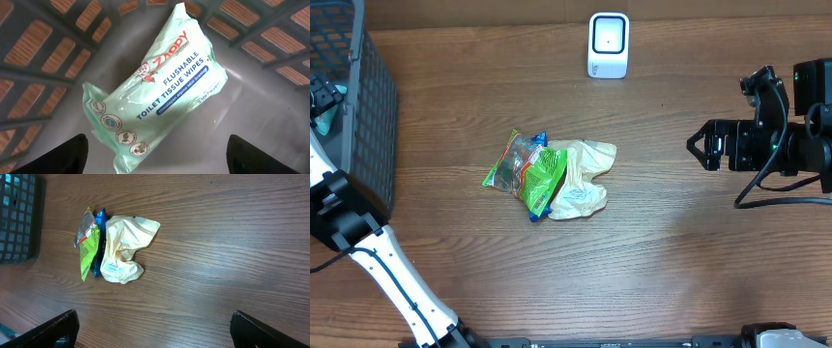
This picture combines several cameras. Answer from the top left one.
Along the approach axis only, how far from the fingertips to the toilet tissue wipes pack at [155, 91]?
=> Approximately 22 mm.
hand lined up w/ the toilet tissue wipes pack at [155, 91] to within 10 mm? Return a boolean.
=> False
